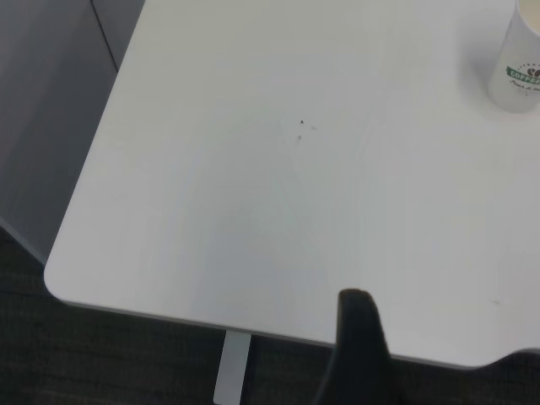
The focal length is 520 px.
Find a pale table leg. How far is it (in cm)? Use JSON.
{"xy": [228, 392], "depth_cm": 115.8}
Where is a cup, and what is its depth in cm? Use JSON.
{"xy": [515, 83], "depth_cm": 53.8}
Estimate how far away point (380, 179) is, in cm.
53.8
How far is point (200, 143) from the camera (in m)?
0.557
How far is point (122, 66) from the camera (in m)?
0.605
